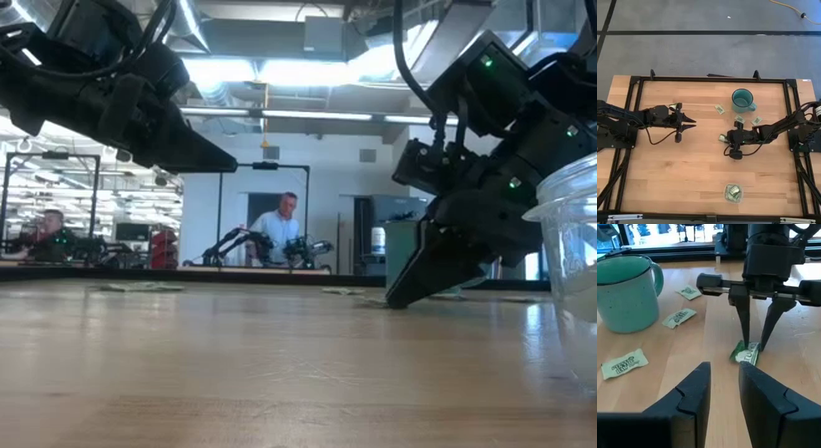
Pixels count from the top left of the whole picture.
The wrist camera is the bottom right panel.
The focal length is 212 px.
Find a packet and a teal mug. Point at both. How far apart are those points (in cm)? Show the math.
Packet: pixel (748, 354), depth ≈ 29.2 cm
Teal mug: pixel (622, 291), depth ≈ 30.0 cm
Gap in the image plane ≈ 19.7 cm
Depth gap = 30.0 - 29.2 = 0.8 cm
Distance = √(gap in the image plane² + depth gap²) = √(19.7² + 0.8²) = 19.7 cm
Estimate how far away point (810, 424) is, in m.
0.046
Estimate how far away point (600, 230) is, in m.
2.134
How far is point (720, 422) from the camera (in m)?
0.220
